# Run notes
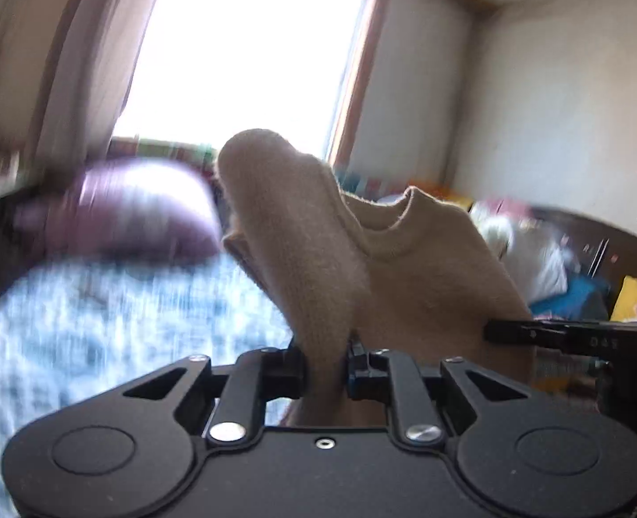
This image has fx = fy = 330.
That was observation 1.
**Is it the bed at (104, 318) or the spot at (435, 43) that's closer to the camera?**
The bed at (104, 318)

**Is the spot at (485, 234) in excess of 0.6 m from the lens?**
Yes

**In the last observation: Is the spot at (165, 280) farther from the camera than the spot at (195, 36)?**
No

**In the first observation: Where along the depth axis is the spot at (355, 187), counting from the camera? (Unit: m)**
1.87 m

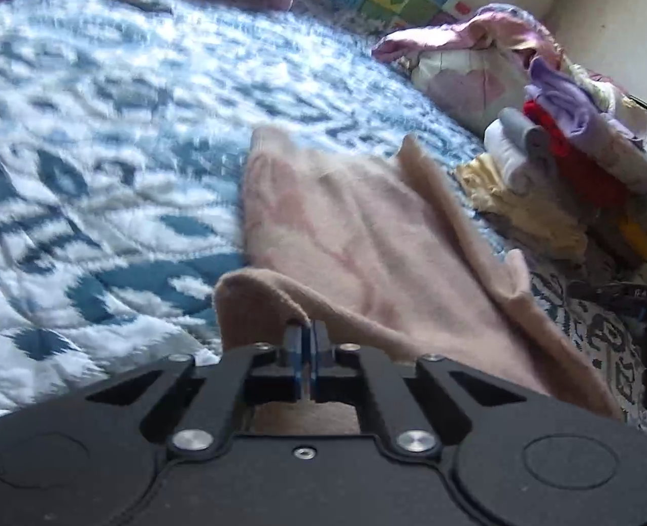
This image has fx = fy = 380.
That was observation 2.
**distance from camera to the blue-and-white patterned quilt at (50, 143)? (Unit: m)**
0.23 m

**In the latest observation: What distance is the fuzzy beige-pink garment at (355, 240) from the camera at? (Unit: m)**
0.31 m

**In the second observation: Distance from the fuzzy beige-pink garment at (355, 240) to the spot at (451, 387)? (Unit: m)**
0.23 m

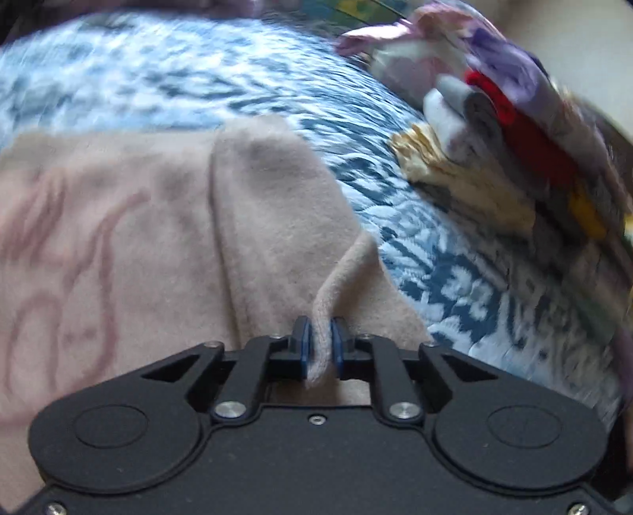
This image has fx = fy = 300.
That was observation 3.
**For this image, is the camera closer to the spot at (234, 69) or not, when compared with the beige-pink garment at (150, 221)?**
No

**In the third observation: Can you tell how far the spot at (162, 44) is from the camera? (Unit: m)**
0.39 m

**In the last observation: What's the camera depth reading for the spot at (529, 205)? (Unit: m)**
0.41 m

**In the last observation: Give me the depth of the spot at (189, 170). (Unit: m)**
0.19 m

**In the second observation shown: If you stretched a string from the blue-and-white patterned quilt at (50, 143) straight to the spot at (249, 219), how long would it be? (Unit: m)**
0.18 m

